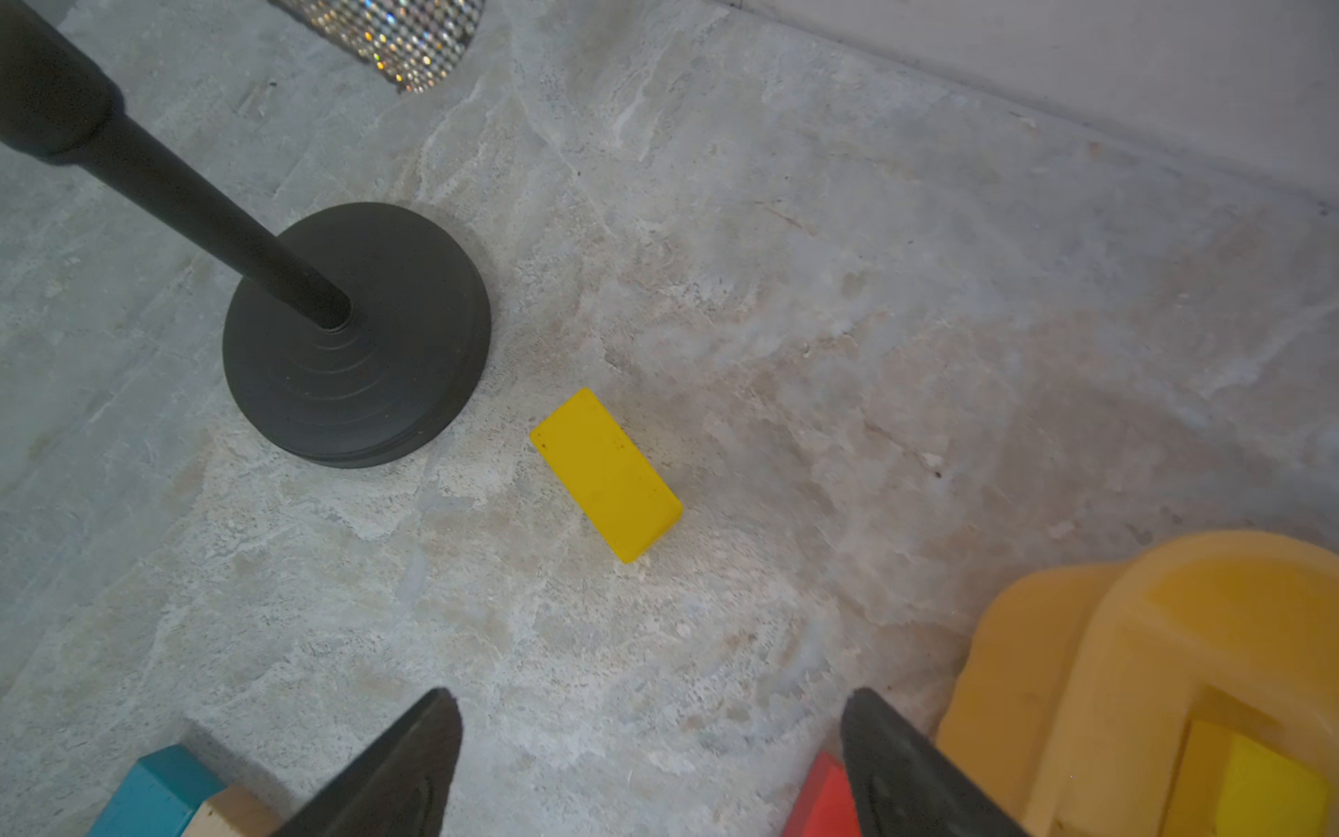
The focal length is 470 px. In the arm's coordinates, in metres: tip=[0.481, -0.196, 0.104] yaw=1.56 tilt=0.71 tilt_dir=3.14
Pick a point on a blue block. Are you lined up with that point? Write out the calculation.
Blue block: pixel (169, 782)
Going straight down, the gripper lands at: (652, 635)
Offset right in the image ≈ -0.172 m
Offset up in the image ≈ -0.046 m
Image right, in the arm's axes = (cos(yaw), sin(yaw)) = (cos(1.56), sin(1.56)) = (0.011, 1.000)
Image up, in the arm's axes = (-sin(yaw), cos(yaw)) = (-1.000, 0.011)
Move = offset right × image right + offset up × image up = -0.172 × (0.011, 1.000) + (-0.046) × (-1.000, 0.011) = (0.044, -0.173) m
Target = tip + move = (0.481, -0.196) + (0.044, -0.173) = (0.525, -0.369) m
Distance to move = √(0.044² + (-0.173)²) = 0.179 m
Lined up (within 0.02 m)? 0.179 ≥ 0.02, so no
